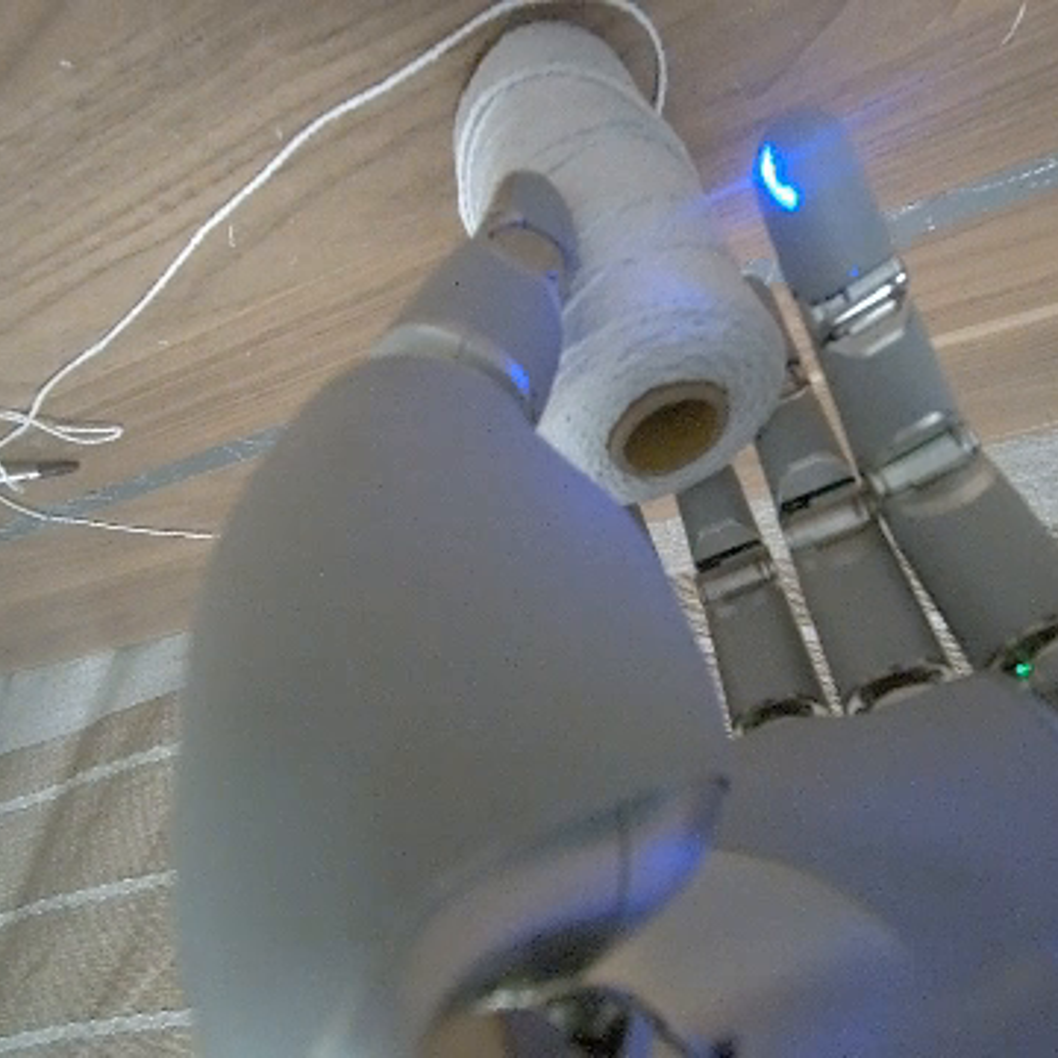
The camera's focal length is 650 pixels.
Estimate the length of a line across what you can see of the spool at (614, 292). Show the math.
Physical size ≈ 10.5 cm
Opposite edges: (490, 55), (710, 474)
Apparent size = √((710 - 490)² + (474 - 55)²) = 473 px
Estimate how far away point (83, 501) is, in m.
0.358
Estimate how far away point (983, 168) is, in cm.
21.3
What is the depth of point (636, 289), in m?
0.114
